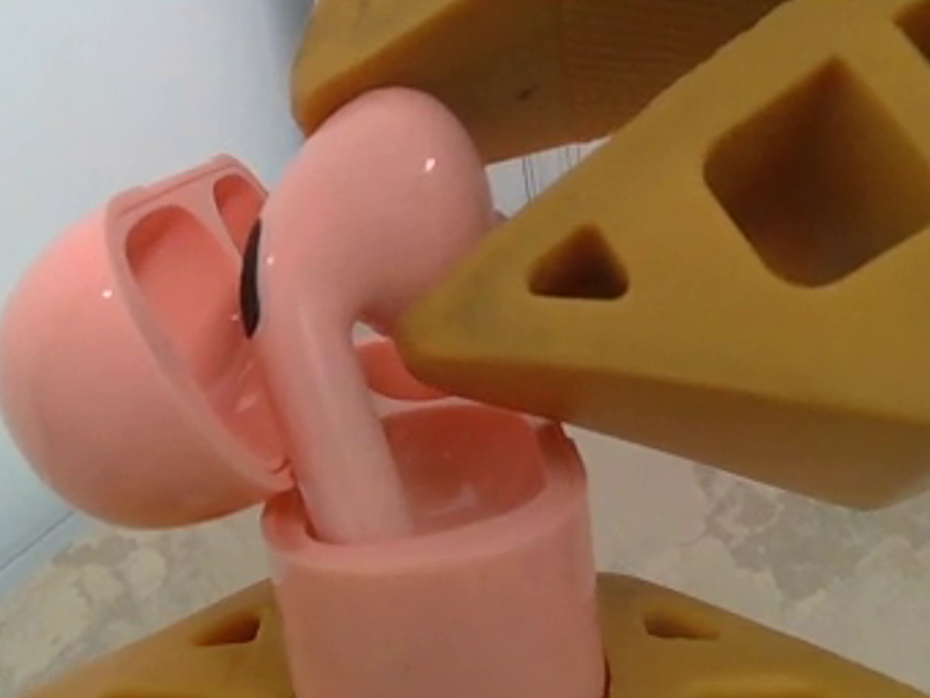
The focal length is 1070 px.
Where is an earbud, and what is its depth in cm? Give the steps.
Pixel: (381, 203)
Opposite edges: (300, 497), (407, 92)
Size in pixels = sqrt((407 - 300)**2 + (497 - 92)**2) = 419 px
Real size ~ 2.6 cm
Distance from the camera = focal length * real size / size in pixels = 1070 * 2.6 / 419 = 6.6 cm
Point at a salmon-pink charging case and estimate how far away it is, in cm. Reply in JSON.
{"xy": [441, 641], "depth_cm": 6.0}
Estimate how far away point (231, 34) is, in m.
0.824
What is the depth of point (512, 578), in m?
0.060
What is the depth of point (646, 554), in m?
0.525
